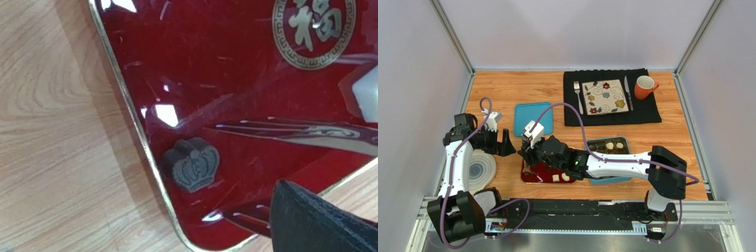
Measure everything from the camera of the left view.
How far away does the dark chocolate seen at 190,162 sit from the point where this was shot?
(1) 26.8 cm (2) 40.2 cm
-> (1)
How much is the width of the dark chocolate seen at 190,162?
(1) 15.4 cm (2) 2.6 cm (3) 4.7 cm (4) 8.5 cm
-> (2)
